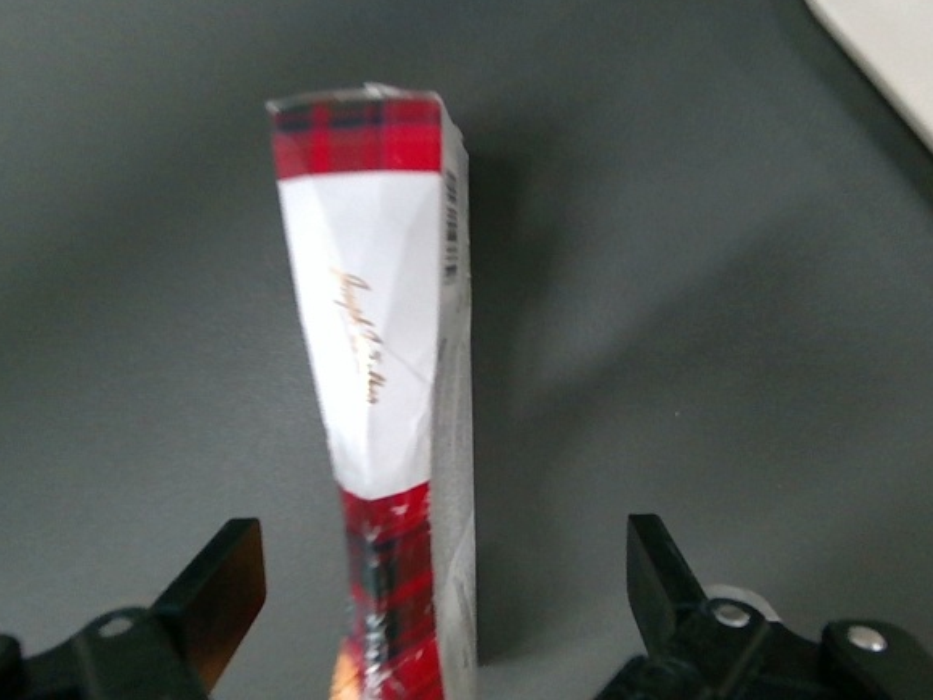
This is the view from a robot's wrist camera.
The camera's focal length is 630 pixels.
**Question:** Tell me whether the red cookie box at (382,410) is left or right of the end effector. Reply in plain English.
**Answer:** With respect to the fingers, the red cookie box at (382,410) is located on the left.

